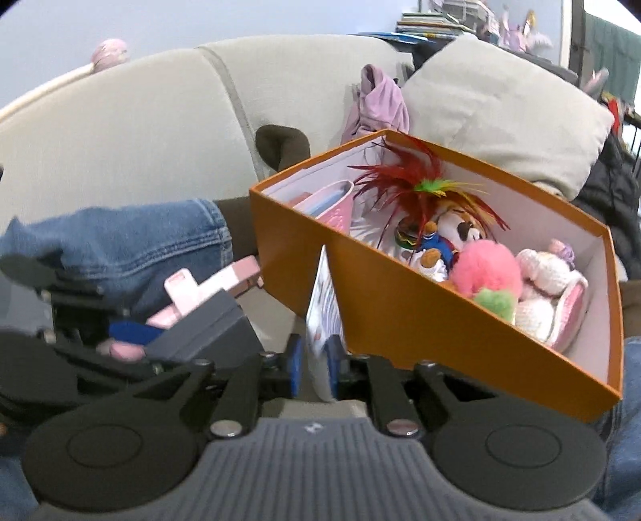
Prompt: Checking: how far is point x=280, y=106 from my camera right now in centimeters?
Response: 45.5 cm

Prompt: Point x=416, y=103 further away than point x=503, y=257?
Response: Yes

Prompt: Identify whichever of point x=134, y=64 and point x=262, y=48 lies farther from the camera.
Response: Point x=262, y=48

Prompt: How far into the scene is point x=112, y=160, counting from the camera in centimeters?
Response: 30.1 cm

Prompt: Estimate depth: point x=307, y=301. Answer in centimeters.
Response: 25.2 cm

